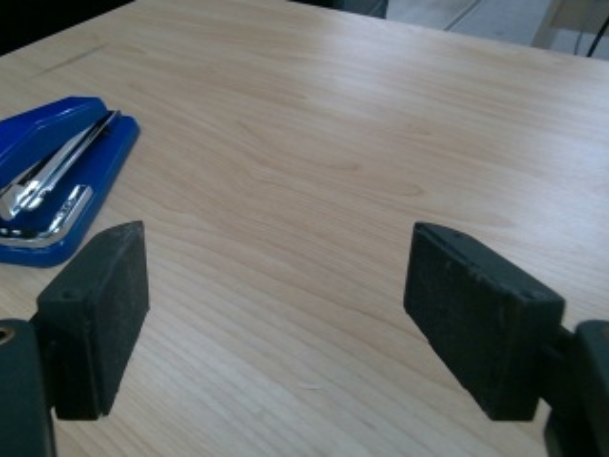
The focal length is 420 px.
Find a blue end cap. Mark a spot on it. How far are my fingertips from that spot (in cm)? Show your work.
Where the fingertips would meet: pixel (277, 252), depth: about 11.2 cm
Blue end cap: pixel (25, 138), depth: about 20.8 cm
Forward = object depth - fingertip depth = 20.8 - 11.2 = 9.6 cm
Right of the fingertips: about -11.9 cm
Down from the fingertips: about -5.2 cm
Straight-line distance = sqrt(forward^2 + right^2 + down^2) = sqrt(9.6^2 + (-11.9)^2 + (-5.2)^2) = 16.1 cm
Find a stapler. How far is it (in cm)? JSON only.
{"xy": [39, 166], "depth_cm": 22.9}
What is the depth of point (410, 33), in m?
0.407
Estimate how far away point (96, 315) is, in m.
0.070
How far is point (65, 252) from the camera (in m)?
0.222
